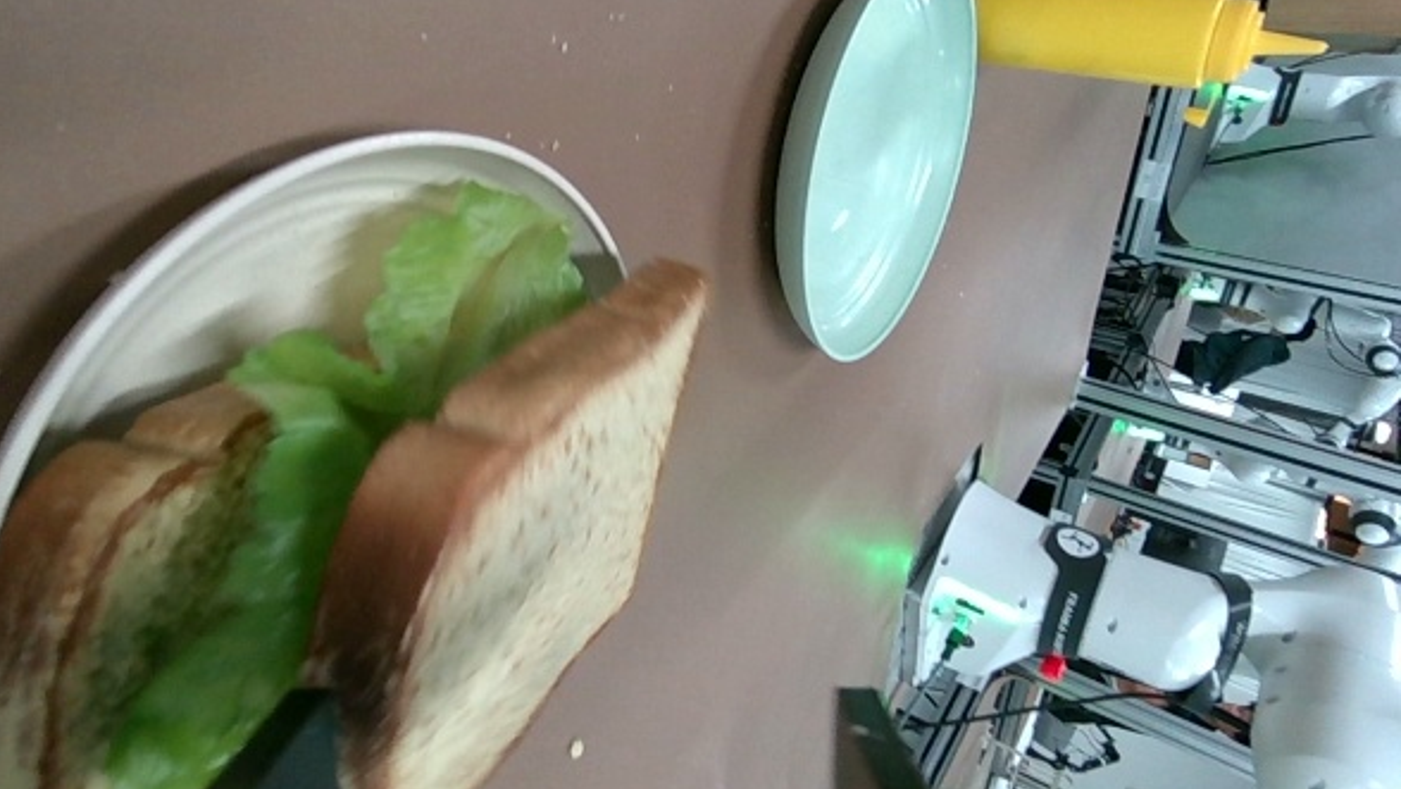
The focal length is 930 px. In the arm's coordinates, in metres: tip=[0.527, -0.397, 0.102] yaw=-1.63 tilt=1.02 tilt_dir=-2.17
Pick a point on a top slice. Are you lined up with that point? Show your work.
Top slice: at (506, 582)
Spot straight below the gripper: (453, 632)
Error right in the picture ~ 0.018 m
Error up in the picture ~ -0.003 m
Picture right, in the arm's axes = (cos(yaw), sin(yaw)) = (cos(-1.63), sin(-1.63)) = (-0.059, -0.998)
Picture up, in the arm's axes = (-sin(yaw), cos(yaw)) = (0.998, -0.059)
Move = error right * picture right + error up * picture up = 0.018 * (-0.059, -0.998) + (-0.003) * (0.998, -0.059) = (-0.004, -0.018) m
Target = tip + move = (0.527, -0.397) + (-0.004, -0.018) = (0.523, -0.415) m
Length of the move = sqrt((-0.004)**2 + (-0.018)**2) = 0.018 m
Lined up (within 0.02 m)? 0.018 < 0.02, so yes
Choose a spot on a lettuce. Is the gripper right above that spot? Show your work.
Lettuce: at (287, 513)
Spot straight below the gripper: (453, 632)
Error right in the picture ~ -0.009 m
Error up in the picture ~ 0.021 m
Picture right, in the arm's axes = (cos(yaw), sin(yaw)) = (cos(-1.63), sin(-1.63)) = (-0.059, -0.998)
Picture up, in the arm's axes = (-sin(yaw), cos(yaw)) = (0.998, -0.059)
Move = error right * picture right + error up * picture up = -0.009 * (-0.059, -0.998) + 0.021 * (0.998, -0.059) = (0.021, 0.008) m
Target = tip + move = (0.527, -0.397) + (0.021, 0.008) = (0.548, -0.389) m
Length of the move = sqrt(0.021**2 + 0.008**2) = 0.022 m
Lined up (within 0.02 m)? 0.022 >= 0.02, so no
